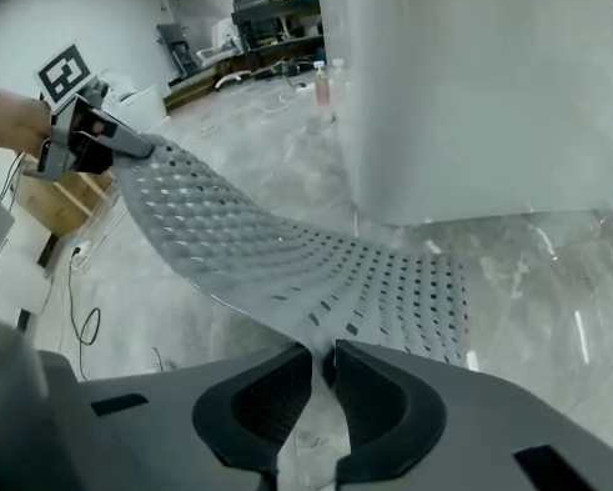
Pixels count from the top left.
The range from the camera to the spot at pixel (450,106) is 188 mm.
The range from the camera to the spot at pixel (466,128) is 210 mm.
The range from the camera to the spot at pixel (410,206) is 365 mm.
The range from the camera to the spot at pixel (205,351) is 347 mm.
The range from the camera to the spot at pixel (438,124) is 213 mm.
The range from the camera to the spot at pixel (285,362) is 79 mm.
